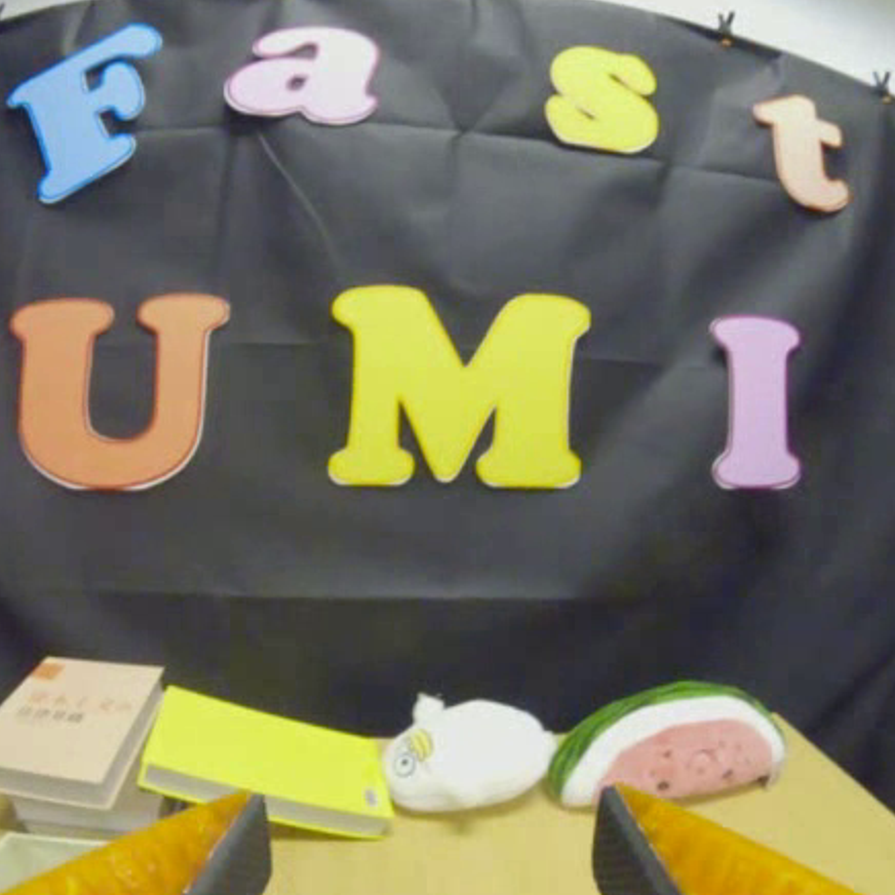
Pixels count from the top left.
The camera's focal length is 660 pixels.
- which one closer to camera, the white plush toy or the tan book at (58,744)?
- the tan book
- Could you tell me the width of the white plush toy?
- 183 millimetres
